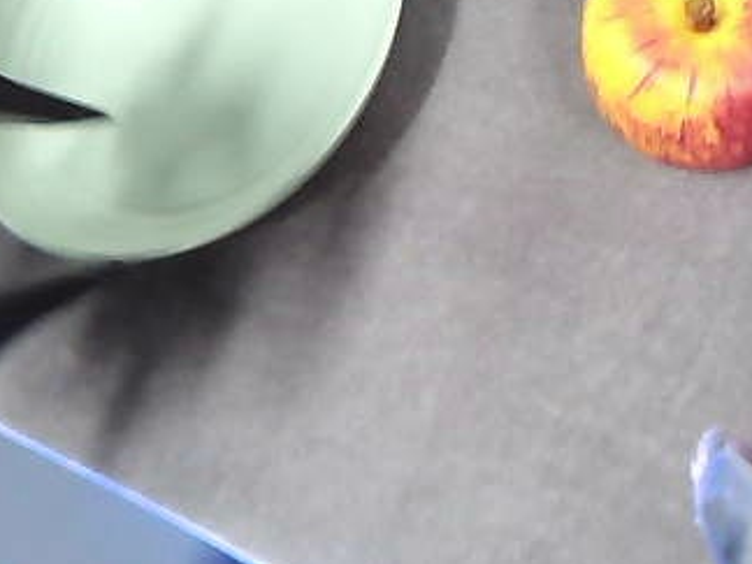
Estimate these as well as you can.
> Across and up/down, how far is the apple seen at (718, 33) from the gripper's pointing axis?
9.9 cm to the right, then 2.8 cm up
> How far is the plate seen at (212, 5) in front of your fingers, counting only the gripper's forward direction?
32.5 cm
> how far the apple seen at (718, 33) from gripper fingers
19.4 cm
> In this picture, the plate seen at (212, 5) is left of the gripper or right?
left
